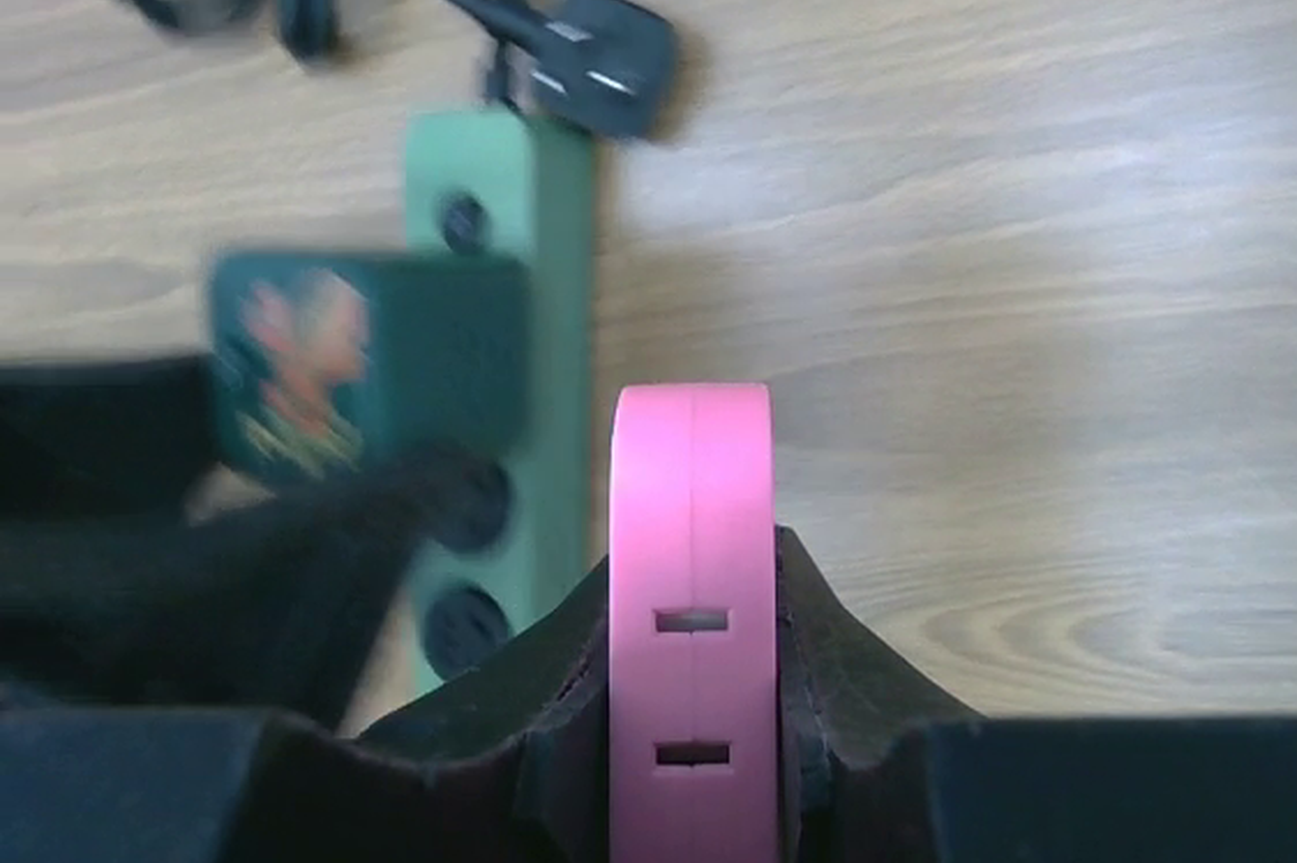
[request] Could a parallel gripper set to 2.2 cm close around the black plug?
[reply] no
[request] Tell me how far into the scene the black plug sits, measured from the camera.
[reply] 24.1 cm
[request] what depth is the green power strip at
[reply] 24.6 cm
